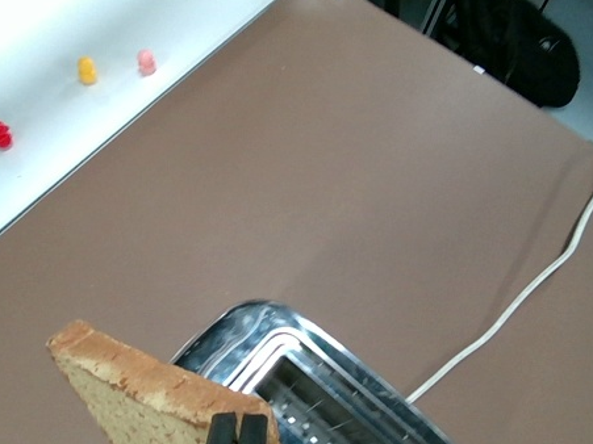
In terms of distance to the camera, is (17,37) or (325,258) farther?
(17,37)

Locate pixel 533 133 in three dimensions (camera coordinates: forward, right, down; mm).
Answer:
(707, 318, -118)

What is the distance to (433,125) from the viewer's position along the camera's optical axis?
0.695m

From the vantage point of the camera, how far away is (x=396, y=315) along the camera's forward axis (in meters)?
0.570

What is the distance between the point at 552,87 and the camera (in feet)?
4.884

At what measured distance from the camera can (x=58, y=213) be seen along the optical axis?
0.580 metres

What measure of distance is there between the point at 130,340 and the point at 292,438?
25.7cm

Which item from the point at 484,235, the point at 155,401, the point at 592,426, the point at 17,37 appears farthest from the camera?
the point at 17,37

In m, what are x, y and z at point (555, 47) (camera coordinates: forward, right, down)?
(1.514, 0.738, -0.495)

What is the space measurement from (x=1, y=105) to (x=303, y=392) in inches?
20.99

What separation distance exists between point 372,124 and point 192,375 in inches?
22.01

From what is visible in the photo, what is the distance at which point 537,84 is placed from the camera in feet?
4.829

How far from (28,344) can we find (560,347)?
1.908 ft

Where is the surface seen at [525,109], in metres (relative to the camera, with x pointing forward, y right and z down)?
(0.724, 0.314, -0.154)

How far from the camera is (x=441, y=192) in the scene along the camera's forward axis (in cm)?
65.0

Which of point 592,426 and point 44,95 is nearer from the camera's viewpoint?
point 592,426

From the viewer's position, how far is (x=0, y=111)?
2.095 ft

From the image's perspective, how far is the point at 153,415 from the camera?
16.8 cm

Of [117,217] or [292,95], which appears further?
[292,95]

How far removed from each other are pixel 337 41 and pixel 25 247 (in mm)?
497

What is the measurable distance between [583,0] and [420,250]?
173.7cm

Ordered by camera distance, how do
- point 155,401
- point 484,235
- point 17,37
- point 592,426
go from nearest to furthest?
point 155,401
point 592,426
point 484,235
point 17,37

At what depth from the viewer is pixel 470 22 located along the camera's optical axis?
1417 mm
